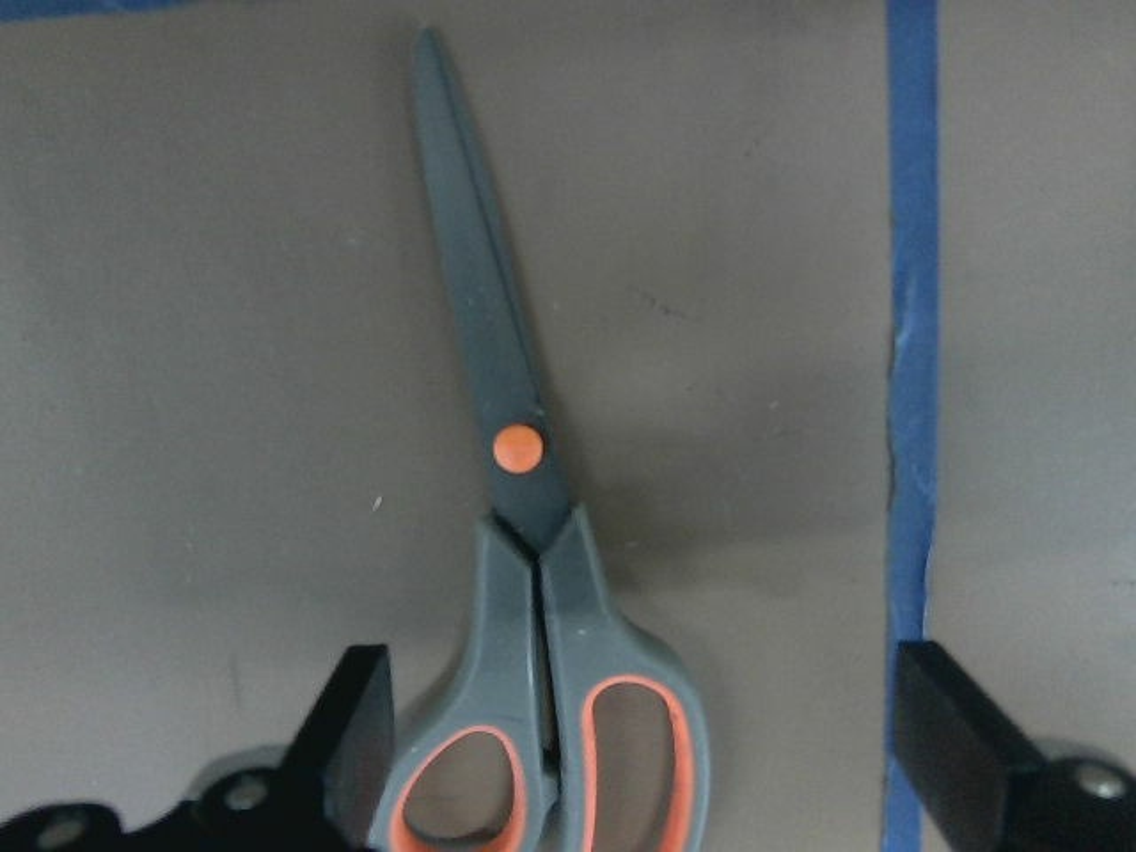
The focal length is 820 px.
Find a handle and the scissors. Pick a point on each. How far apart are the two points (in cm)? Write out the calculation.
Handle: pixel (597, 652), depth ≈ 17.5 cm
Scissors: pixel (542, 595), depth ≈ 17.5 cm
Difference across the image ≈ 1.7 cm
Depth difference = 17.5 - 17.5 = 0.0 cm
Distance = √(difference across the image² + depth difference²) = √(1.7² + 0.0²) = 1.7 cm
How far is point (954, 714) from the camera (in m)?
0.123
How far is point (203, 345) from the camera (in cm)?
16.5
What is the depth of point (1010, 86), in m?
0.160
